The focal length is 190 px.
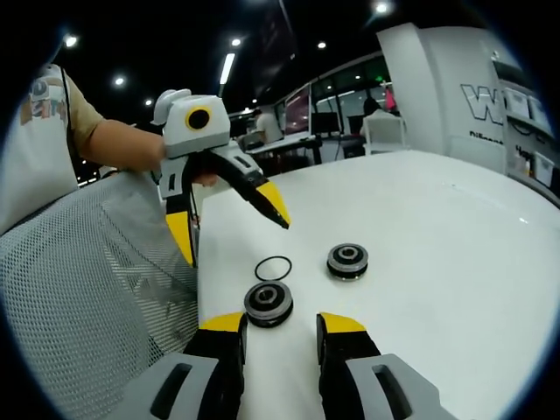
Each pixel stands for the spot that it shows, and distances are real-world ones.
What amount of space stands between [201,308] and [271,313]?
0.084 m

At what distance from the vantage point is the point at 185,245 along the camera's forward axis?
0.448 feet

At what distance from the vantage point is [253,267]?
21.7cm

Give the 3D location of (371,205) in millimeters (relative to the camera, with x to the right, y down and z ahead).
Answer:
(161, -29, 308)

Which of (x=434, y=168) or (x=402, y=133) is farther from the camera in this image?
(x=402, y=133)

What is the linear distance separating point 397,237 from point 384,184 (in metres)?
0.234

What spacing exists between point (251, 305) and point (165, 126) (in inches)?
7.59

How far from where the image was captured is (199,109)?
0.151m

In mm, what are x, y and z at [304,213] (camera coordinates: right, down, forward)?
(38, -15, 326)

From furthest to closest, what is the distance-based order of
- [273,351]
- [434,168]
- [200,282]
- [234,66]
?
[234,66], [434,168], [200,282], [273,351]

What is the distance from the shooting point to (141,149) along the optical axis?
0.697 ft

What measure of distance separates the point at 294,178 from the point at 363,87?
342.5 centimetres

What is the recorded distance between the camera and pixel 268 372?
0.100 m

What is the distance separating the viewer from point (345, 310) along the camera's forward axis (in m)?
0.139

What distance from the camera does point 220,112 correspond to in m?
0.167

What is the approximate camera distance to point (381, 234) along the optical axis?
22.3 centimetres

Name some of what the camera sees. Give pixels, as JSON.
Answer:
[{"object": "ring", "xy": [273, 267]}]

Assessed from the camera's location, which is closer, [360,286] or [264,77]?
[360,286]
